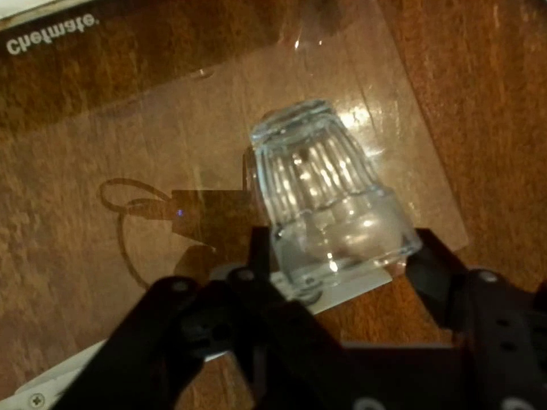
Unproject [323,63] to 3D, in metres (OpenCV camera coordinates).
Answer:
(0.026, -0.073, 0.215)

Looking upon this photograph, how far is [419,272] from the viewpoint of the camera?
157 mm

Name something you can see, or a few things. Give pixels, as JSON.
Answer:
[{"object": "small clear ribbed glass", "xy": [331, 210]}]

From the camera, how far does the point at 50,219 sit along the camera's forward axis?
0.200 metres

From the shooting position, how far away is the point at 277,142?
0.164 metres

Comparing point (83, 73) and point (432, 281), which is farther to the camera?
point (83, 73)

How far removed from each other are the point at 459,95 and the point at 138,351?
20.7 cm

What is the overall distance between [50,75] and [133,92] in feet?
0.129

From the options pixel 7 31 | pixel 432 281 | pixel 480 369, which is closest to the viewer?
pixel 480 369

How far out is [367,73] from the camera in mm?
219

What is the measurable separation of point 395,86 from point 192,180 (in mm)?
116

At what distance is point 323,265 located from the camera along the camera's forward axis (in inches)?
5.78

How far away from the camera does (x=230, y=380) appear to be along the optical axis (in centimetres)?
21.4

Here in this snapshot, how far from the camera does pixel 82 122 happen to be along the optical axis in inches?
7.89

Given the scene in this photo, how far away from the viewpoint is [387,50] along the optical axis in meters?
0.220

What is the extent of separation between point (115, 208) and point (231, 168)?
0.196 feet

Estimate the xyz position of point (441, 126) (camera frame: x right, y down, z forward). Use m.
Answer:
(0.089, -0.042, 0.225)

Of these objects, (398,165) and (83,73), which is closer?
(83,73)
